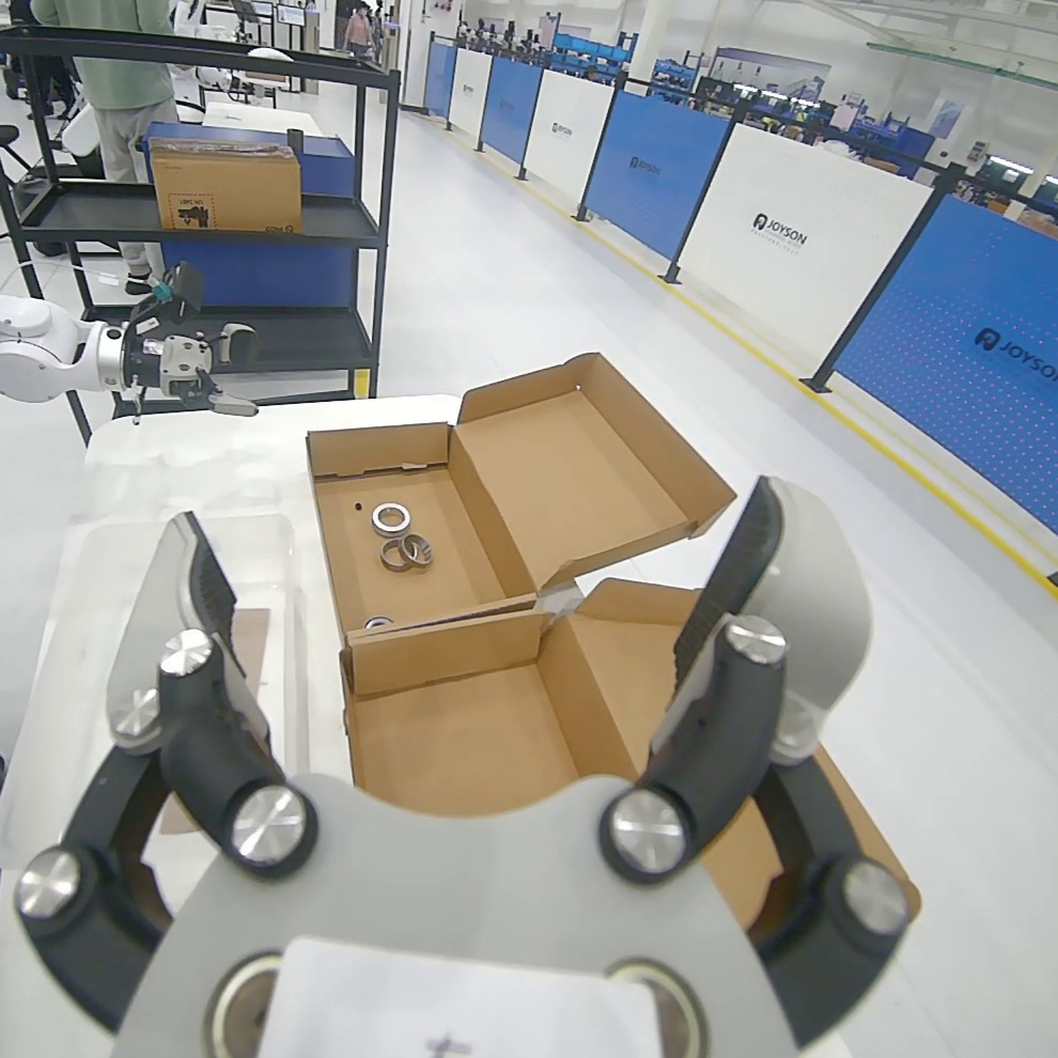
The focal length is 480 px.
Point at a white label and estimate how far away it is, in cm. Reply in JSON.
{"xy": [343, 1008], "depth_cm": 4.4}
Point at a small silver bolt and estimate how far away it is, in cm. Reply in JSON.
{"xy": [48, 882], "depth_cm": 6.0}
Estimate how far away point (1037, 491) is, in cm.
182.9
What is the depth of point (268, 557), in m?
0.606
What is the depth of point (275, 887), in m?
0.053
